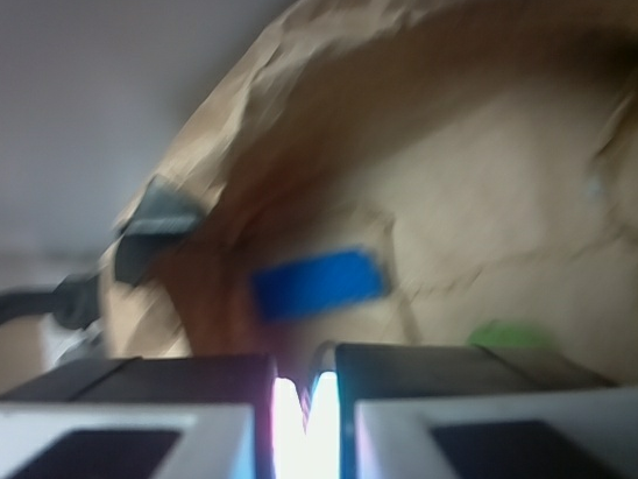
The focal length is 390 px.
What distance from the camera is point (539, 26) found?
0.148 meters

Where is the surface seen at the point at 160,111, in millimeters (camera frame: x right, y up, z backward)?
(-83, 68, -196)

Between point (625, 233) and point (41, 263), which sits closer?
point (625, 233)

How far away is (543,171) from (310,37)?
123 mm

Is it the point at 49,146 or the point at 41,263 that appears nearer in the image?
the point at 49,146

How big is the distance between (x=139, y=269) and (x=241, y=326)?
98 mm

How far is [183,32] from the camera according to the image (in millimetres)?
169

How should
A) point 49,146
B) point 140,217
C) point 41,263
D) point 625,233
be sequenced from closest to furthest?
point 140,217 < point 625,233 < point 49,146 < point 41,263

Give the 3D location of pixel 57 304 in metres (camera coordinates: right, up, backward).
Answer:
(-0.183, -0.046, -0.250)

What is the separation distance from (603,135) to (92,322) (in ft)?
1.067

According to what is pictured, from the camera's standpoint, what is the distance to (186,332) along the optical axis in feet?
0.455

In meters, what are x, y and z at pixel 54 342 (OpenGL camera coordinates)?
(-0.234, -0.091, -0.314)

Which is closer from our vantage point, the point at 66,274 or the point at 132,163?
the point at 132,163

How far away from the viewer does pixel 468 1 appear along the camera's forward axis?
11.8 cm

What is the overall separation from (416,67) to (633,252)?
0.408 ft

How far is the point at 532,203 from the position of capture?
0.181 meters

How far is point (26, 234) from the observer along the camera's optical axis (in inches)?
9.87

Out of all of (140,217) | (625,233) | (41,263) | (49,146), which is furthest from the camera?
(41,263)

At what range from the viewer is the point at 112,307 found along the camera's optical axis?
0.404 ft

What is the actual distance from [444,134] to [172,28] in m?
0.139

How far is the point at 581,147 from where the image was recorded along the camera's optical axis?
174 millimetres

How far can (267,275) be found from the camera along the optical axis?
0.673 feet

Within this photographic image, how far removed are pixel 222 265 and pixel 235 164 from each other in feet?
0.311
